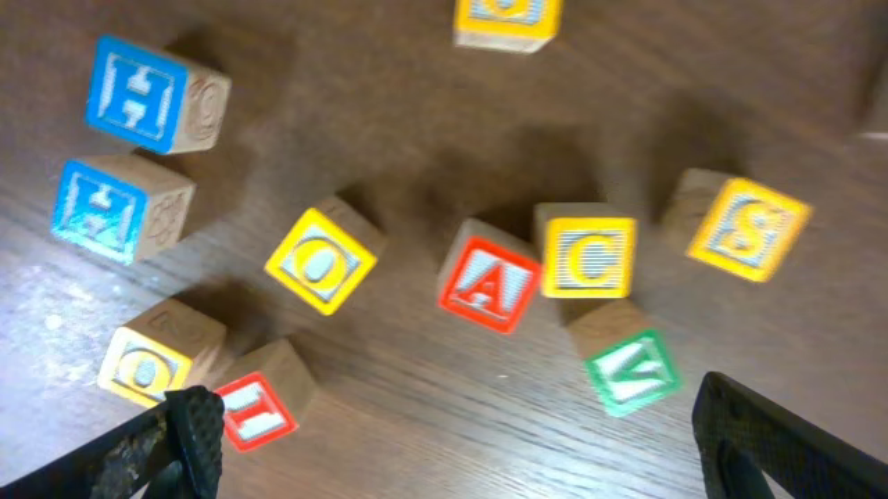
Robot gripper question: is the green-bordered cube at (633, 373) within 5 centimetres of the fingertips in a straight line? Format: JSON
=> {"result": false}
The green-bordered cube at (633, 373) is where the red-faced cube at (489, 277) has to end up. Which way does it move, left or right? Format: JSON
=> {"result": "right"}
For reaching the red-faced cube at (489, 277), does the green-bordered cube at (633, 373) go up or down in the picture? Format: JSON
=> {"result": "up"}
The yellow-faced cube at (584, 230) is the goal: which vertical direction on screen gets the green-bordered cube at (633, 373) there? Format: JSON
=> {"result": "up"}
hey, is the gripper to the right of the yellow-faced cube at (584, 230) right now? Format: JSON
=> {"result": false}
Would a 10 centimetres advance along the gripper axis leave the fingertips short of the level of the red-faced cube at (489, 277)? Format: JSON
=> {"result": false}
